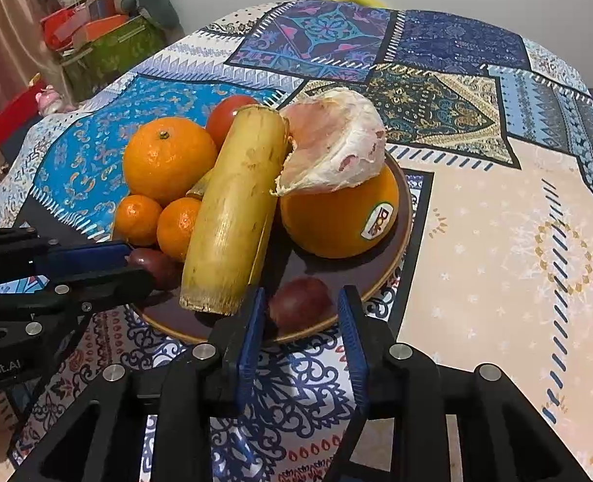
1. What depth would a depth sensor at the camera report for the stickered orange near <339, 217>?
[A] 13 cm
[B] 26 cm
[A] 13 cm
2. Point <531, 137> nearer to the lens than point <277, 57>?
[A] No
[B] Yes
[B] Yes
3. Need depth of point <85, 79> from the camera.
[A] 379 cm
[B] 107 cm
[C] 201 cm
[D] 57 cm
[B] 107 cm
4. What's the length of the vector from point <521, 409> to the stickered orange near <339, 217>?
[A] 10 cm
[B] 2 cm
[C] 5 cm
[A] 10 cm
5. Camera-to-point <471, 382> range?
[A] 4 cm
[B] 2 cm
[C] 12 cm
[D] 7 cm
[D] 7 cm
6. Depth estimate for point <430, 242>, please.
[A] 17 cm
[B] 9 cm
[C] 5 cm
[A] 17 cm
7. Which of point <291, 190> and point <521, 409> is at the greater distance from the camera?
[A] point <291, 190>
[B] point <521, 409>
[A] point <291, 190>
